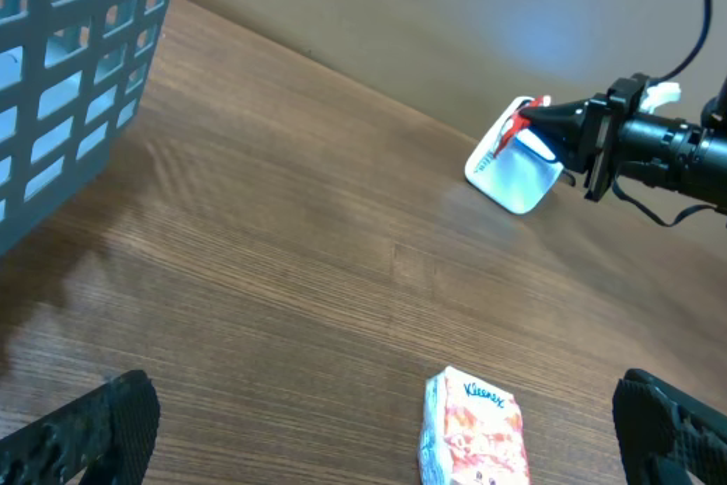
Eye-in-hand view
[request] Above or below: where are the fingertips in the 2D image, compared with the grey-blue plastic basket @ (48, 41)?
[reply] below
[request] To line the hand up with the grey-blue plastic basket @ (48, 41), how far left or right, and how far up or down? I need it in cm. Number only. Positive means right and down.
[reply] (-11.3, -6.4)
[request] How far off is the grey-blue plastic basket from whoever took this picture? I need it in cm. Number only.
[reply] 15.0
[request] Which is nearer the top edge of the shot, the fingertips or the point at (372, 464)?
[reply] the fingertips
